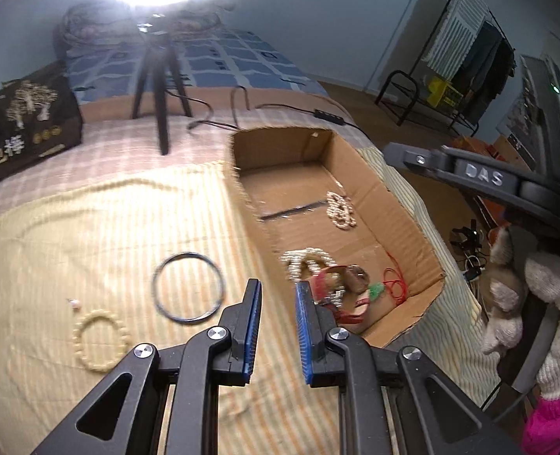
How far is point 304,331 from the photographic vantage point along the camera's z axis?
84 mm

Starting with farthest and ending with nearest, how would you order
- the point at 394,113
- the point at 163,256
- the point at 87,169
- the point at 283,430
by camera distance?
1. the point at 394,113
2. the point at 87,169
3. the point at 163,256
4. the point at 283,430

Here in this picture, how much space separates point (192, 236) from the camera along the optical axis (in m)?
0.24

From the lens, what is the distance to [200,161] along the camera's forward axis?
12.18 inches

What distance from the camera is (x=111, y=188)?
24.1 centimetres

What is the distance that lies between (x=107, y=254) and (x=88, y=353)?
10.4 cm

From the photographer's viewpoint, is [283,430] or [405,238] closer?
[283,430]

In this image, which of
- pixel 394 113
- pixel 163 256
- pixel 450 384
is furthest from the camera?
pixel 394 113

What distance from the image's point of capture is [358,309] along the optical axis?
221 millimetres

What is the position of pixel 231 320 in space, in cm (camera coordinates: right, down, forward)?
(-2.0, 3.8, 9.3)

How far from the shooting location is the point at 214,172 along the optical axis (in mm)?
303

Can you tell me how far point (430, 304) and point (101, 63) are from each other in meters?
1.02

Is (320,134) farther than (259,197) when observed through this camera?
Yes

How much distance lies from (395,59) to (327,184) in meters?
2.13

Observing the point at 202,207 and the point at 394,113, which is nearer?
the point at 202,207

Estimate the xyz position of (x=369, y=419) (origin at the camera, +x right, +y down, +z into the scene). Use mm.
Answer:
(22, 47, 41)

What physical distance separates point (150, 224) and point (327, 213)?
21.4 cm

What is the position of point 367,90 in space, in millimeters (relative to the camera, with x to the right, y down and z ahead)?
(800, -1247, 1827)

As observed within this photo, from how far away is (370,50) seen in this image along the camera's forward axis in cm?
147.5

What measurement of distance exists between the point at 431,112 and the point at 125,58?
274.4 cm

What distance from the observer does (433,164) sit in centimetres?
12.4

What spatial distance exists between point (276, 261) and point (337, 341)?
0.12 metres

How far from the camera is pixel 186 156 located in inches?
12.14
